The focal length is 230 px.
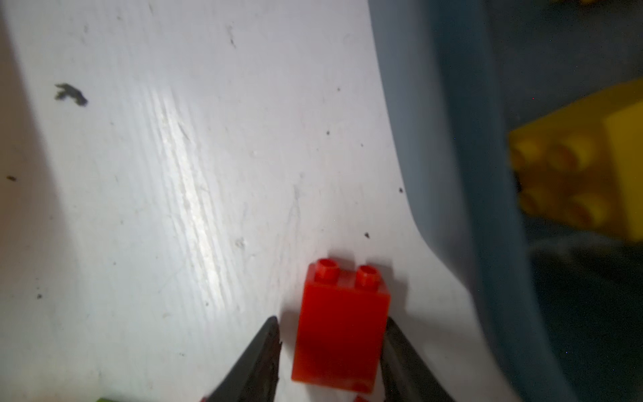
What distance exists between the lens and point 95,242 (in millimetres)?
99

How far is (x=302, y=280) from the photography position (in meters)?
0.099

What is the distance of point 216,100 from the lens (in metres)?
0.091

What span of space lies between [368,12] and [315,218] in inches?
3.06

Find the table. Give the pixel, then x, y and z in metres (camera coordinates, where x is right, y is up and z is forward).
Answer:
[173, 174], at (-0.062, 0.010, 0.095)

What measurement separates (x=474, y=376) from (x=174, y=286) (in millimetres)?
141

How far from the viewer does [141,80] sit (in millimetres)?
91

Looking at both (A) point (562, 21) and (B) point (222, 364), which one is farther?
(B) point (222, 364)

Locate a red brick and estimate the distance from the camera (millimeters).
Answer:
(341,334), 82 millimeters

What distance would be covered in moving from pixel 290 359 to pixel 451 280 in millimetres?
80

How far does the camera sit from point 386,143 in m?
0.092

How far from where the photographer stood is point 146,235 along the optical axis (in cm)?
9.8

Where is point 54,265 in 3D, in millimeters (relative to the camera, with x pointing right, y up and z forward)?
(-119, -27, 100)

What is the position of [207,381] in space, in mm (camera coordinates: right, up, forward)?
(-54, -79, 106)

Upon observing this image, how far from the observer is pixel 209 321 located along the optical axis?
0.335 feet

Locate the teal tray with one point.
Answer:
(451, 138)

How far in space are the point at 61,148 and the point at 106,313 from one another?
0.228 feet

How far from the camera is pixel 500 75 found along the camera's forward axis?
0.275 ft
